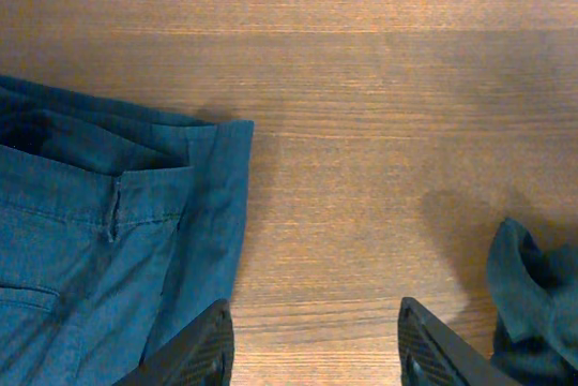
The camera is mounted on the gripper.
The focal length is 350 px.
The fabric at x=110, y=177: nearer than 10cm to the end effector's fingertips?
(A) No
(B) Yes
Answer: (A) No
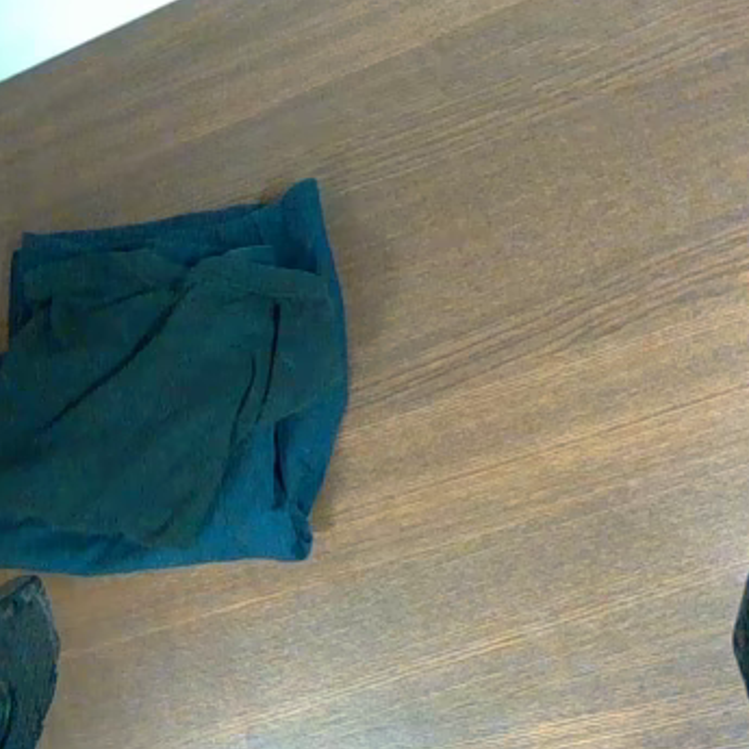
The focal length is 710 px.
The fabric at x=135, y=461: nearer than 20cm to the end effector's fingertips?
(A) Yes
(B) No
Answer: (B) No
